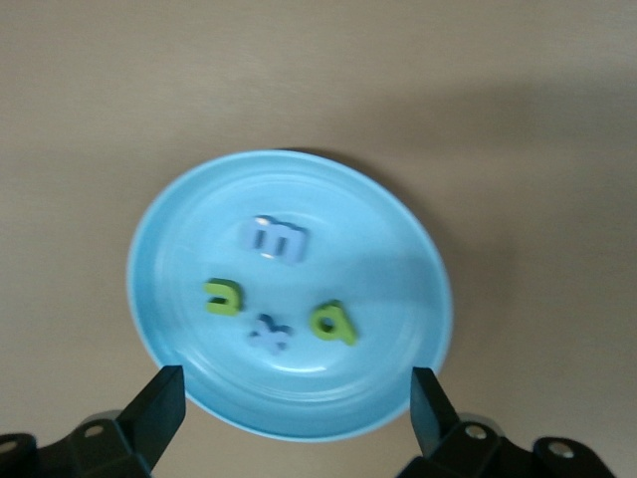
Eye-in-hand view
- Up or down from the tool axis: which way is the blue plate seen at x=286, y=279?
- Shift up.
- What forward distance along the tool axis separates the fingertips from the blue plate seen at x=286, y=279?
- 0.089 meters from the fingertips.
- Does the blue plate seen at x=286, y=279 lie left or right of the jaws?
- Left, that's it.
